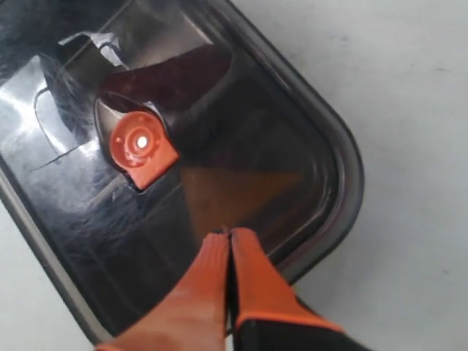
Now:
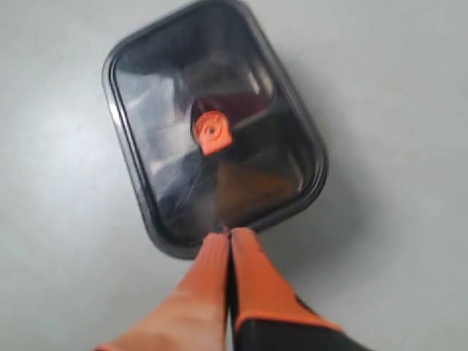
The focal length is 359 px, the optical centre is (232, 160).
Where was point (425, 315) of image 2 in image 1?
out of view
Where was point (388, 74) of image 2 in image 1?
out of view
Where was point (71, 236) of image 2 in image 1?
[15, 313]
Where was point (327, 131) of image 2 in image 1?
[320, 79]
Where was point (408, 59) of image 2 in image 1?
out of view
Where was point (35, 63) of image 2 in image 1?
out of view
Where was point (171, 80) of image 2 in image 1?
[42, 76]
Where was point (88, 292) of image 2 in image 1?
out of view
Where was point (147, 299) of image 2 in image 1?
out of view
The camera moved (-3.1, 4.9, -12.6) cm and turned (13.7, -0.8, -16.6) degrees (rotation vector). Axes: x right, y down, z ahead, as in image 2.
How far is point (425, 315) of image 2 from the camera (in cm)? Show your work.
In image 1: out of view, so can't triangulate
Depth by eye ~ 28.7 cm
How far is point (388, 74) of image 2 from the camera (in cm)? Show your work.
In image 1: out of view, so can't triangulate
Depth by eye ~ 35.2 cm
